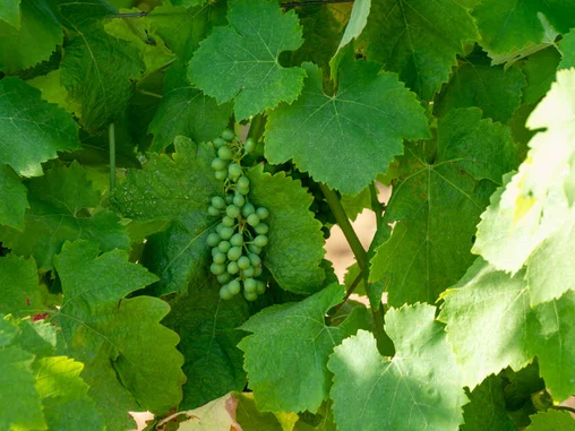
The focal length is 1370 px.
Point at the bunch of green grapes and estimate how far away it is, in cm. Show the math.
Pixel: (237, 223)
Edges: (230, 130), (248, 300)
Size in pixels = sqrt((248 - 230)**2 + (300 - 130)**2) = 171 px
Real size ~ 13.2 cm
Distance from the camera = focal length * real size / size in pixels = 1370 * 13.2 / 171 = 105.8 cm
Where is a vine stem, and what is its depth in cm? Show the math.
Pixel: (346, 227)
Edges: (324, 183), (366, 277)
Size in pixels = sqrt((366 - 324)**2 + (277 - 183)**2) = 103 px
Real size ~ 8.3 cm
Distance from the camera = focal length * real size / size in pixels = 1370 * 8.3 / 103 = 110.4 cm
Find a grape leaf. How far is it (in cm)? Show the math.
Pixel: (440, 207)
Edges: (393, 304), (479, 110)
Size in pixels = sqrt((479 - 393)**2 + (304 - 110)**2) = 212 px
Real size ~ 16.0 cm
Distance from the camera = focal length * real size / size in pixels = 1370 * 16.0 / 212 = 103.4 cm
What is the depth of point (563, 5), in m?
1.03
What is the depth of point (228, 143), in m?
1.07
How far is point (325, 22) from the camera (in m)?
1.11
